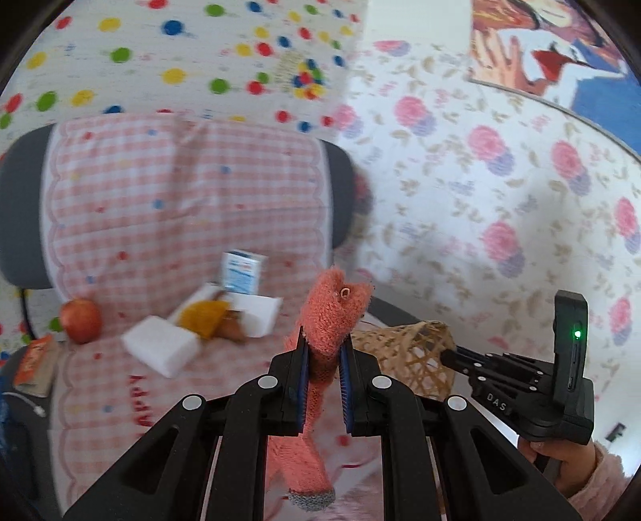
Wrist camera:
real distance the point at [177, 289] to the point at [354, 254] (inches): 23.9
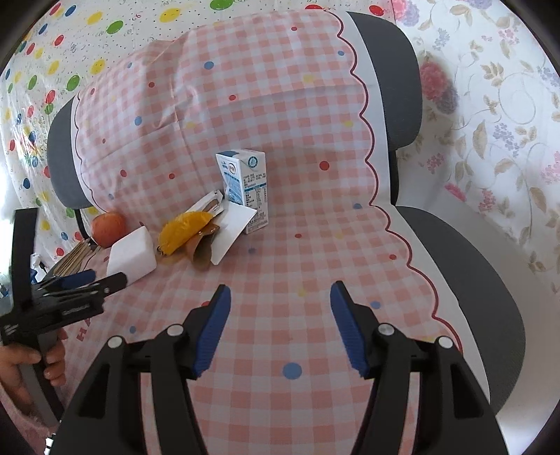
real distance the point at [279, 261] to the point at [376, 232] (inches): 5.4
